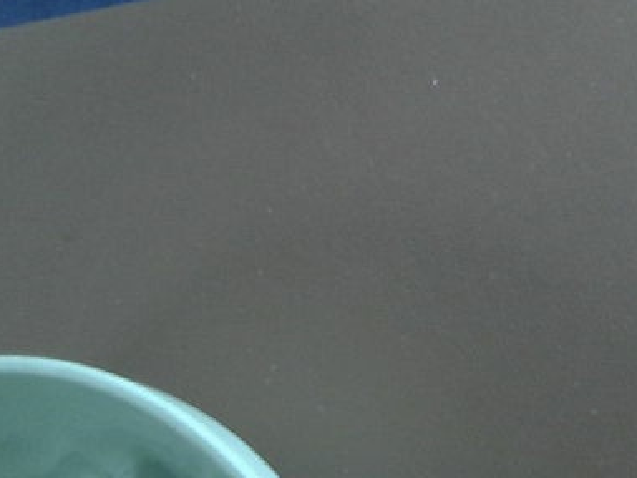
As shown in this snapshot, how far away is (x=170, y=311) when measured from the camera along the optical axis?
198 millimetres

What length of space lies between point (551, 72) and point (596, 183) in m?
0.029

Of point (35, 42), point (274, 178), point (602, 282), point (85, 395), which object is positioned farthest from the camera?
point (35, 42)

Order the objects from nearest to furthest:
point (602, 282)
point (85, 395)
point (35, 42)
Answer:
1. point (85, 395)
2. point (602, 282)
3. point (35, 42)

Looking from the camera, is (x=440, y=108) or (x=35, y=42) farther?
(x=35, y=42)

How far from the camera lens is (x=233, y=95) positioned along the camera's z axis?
0.659 ft

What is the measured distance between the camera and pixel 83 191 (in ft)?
0.683

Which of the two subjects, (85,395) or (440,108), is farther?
(440,108)

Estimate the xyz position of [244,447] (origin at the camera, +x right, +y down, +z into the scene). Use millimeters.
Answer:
(-17, 48, 177)

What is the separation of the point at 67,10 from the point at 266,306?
102 millimetres

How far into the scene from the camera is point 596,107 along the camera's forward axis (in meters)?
0.178

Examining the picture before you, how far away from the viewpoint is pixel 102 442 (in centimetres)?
17.2

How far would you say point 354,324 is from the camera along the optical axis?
0.186 m

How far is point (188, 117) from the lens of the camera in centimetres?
20.3

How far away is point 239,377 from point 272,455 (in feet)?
0.068

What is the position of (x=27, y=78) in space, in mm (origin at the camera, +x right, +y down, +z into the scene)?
(-81, -45, 217)

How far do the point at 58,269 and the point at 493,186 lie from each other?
11.6 cm

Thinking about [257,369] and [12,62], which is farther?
[12,62]

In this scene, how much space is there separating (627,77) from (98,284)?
0.142 meters

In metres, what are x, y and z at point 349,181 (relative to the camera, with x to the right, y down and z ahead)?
(0.008, -0.014, 0.191)

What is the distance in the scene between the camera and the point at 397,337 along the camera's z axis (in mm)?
183

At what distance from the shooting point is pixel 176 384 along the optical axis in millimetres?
195
